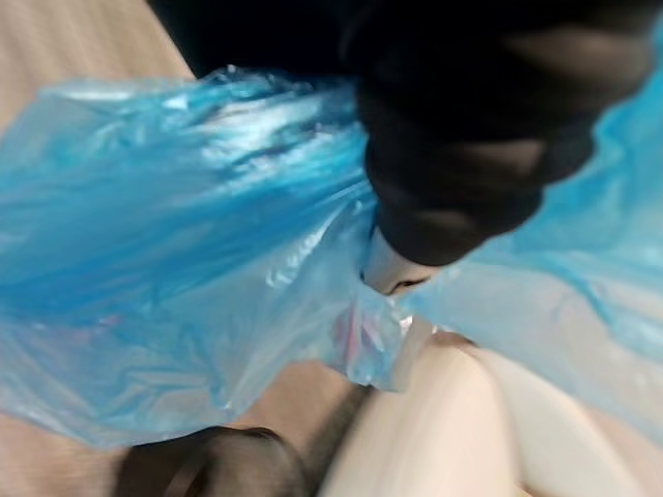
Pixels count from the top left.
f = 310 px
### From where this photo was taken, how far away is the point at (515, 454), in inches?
34

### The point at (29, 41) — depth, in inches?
20

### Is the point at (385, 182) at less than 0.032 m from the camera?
nope

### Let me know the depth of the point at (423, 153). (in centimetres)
6

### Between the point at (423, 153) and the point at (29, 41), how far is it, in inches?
31

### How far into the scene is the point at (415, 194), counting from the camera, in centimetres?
7

